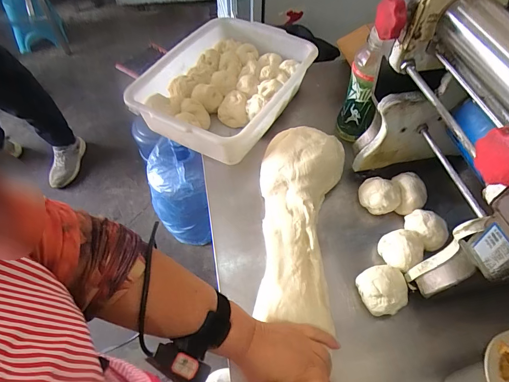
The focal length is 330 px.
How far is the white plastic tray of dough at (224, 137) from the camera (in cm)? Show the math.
Edges: (274, 26), (175, 141)
True size ≈ 31.9 cm
Size in the image = √((274 − 175)² + (141 − 26)²) = 152 px
Depth = focal length × true size / size in the image = 330 × 31.9 / 152 = 69.3 cm
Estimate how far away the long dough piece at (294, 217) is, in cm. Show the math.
Edges: (305, 126), (294, 322)
True size ≈ 32.0 cm
Size in the image = √((305 − 294)² + (322 − 126)²) = 196 px
Depth = focal length × true size / size in the image = 330 × 32.0 / 196 = 53.9 cm
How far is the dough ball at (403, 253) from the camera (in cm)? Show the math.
Edges: (377, 251), (424, 251)
True size ≈ 7.2 cm
Size in the image = 424 − 377 = 47 px
Depth = focal length × true size / size in the image = 330 × 7.2 / 47 = 50.6 cm
